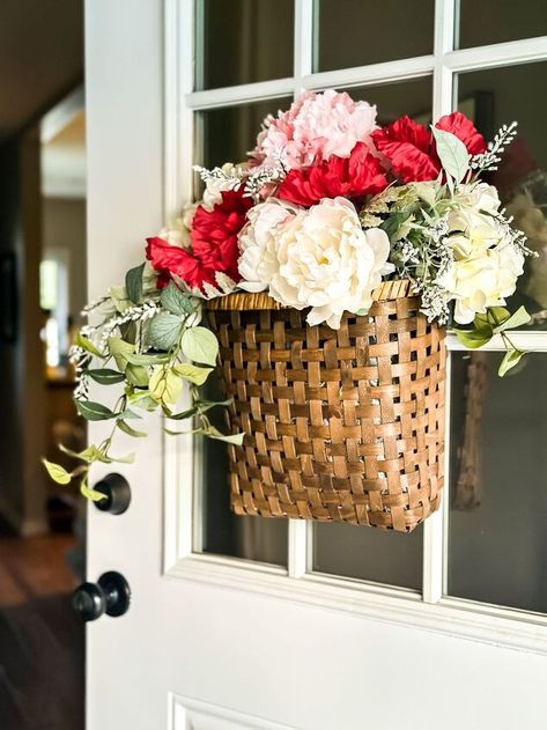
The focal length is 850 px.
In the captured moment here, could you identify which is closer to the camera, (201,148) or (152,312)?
(152,312)

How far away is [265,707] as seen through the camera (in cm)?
117

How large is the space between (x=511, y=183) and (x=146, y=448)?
0.63 m

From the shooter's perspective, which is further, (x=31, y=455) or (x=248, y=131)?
(x=31, y=455)

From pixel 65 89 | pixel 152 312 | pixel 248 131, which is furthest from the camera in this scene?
pixel 65 89

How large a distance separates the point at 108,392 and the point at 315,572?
409mm

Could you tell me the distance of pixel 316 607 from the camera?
1.13m

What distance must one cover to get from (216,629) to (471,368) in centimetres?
52

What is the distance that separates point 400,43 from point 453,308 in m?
0.35

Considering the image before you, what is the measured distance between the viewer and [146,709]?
1.26m

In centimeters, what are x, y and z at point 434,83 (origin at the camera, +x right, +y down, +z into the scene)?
(20, -34, 104)

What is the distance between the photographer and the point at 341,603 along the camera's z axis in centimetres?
111

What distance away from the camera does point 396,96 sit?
3.56 feet

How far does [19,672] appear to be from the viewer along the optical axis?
321 cm

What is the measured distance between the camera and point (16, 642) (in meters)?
3.48

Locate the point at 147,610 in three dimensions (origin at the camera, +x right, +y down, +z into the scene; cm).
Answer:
(-19, 37, 127)

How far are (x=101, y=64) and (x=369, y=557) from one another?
32.6 inches

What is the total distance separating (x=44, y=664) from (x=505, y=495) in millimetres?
2722

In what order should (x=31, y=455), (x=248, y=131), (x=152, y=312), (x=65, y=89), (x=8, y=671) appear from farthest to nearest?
1. (x=31, y=455)
2. (x=65, y=89)
3. (x=8, y=671)
4. (x=248, y=131)
5. (x=152, y=312)

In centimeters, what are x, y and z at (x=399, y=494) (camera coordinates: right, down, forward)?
(14, 14, 95)

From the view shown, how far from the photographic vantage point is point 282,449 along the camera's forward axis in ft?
3.27

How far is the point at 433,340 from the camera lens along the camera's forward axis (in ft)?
3.14

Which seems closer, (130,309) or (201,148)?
(130,309)
